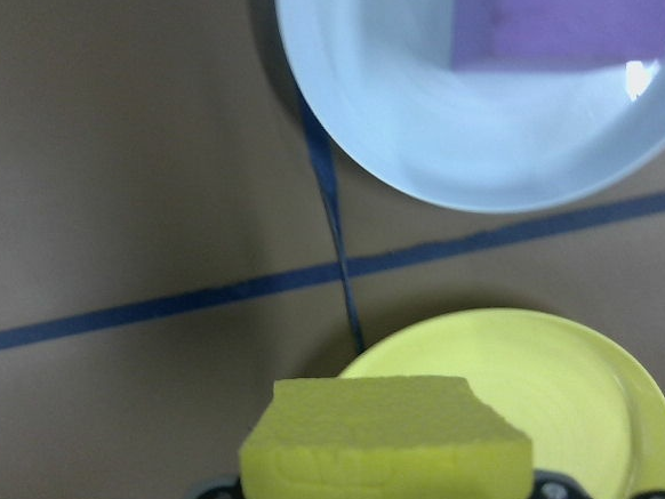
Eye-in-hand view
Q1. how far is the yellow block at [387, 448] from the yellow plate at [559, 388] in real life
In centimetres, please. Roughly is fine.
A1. approximately 19 centimetres

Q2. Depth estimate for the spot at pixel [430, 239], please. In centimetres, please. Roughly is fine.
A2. approximately 25 centimetres

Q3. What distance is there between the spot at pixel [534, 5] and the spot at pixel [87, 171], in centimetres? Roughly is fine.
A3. approximately 20 centimetres

